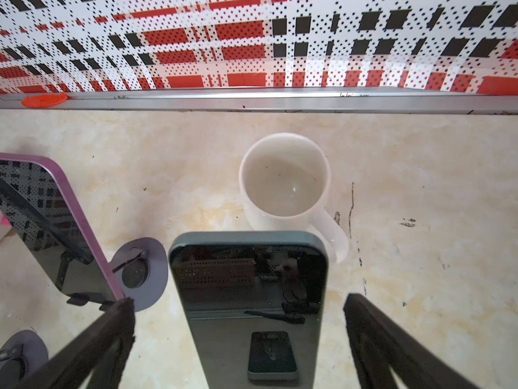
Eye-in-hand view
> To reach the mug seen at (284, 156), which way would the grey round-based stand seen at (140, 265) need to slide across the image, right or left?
right
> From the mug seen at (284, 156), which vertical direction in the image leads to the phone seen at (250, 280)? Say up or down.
down
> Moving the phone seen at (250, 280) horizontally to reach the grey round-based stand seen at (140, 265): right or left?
left
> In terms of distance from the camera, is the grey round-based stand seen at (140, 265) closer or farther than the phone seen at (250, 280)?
farther
